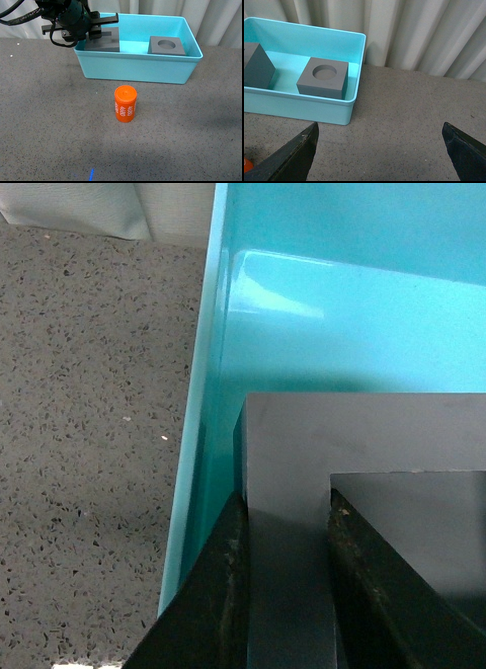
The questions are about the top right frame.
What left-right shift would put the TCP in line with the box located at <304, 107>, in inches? Probably 4.8in to the left.
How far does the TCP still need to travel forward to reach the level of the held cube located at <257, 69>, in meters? 0.223m from the fingertips.
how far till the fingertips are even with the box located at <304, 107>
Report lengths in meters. The box located at <304, 107> is 0.152m ahead.
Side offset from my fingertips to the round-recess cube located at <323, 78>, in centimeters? Probably 10.0cm to the left.
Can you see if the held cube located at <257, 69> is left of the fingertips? yep
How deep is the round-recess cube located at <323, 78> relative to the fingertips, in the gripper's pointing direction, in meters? Around 0.220m to go.
